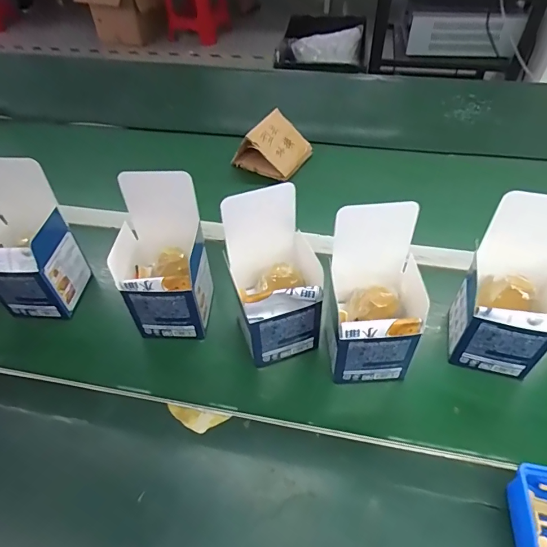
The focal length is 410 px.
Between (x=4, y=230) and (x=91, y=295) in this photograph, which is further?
(x=91, y=295)

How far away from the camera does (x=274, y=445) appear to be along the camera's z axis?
16.13 inches

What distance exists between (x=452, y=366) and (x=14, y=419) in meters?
0.491

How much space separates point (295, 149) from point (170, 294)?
40.8cm

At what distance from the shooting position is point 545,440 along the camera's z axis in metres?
0.488

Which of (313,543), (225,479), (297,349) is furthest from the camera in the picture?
(297,349)

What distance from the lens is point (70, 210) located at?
562 millimetres

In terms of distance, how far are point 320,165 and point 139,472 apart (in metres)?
0.592

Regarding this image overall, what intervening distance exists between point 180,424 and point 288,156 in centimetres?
48.9

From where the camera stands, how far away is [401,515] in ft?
1.199

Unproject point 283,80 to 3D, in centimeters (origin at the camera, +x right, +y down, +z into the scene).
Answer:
(2.6, -48.6, 102.1)

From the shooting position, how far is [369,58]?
89.33 inches

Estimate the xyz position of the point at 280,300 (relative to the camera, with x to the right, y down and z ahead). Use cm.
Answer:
(0.7, 2.8, 42.1)

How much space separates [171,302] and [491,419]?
40.7 cm

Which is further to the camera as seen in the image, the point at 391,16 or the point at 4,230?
the point at 391,16

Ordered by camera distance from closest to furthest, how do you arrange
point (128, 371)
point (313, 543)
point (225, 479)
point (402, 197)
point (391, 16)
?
point (313, 543) < point (225, 479) < point (128, 371) < point (402, 197) < point (391, 16)

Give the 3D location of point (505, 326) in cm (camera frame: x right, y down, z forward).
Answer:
(23.0, 5.2, 40.2)

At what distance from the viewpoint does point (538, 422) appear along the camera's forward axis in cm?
48.9

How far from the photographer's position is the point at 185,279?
1.472 ft

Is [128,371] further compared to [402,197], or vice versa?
[402,197]

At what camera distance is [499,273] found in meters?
0.442

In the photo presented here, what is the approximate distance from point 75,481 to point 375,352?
324 millimetres

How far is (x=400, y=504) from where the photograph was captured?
37.1 cm
